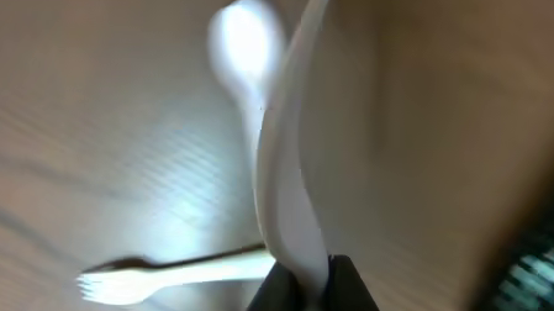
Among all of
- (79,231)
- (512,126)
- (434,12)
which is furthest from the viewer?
(79,231)

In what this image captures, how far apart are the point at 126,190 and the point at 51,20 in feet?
0.378

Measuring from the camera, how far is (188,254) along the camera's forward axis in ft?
0.959

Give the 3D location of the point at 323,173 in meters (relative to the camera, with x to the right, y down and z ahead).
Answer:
(0.032, 0.012, 0.272)

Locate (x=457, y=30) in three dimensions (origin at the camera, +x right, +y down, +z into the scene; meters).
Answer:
(0.114, -0.079, 0.242)

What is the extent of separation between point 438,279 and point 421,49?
17.1 cm

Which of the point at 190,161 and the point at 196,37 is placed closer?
the point at 196,37

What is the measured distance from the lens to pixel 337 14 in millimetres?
241

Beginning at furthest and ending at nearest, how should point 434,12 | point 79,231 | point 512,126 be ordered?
point 79,231
point 512,126
point 434,12

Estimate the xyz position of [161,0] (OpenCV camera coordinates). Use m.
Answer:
(-0.069, -0.093, 0.240)

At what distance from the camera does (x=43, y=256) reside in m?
0.294

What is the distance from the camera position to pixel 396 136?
264 mm

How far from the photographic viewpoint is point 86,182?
277 millimetres

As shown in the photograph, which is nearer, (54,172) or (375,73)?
(375,73)

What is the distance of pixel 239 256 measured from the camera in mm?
291

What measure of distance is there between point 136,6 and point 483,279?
0.306 meters

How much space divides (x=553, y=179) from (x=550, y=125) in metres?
0.041

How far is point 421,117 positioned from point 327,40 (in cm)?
8.1

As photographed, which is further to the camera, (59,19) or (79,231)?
(79,231)

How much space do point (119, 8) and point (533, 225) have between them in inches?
12.36

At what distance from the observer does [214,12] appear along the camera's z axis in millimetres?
242

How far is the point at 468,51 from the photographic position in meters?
0.246

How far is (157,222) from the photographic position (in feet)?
0.935
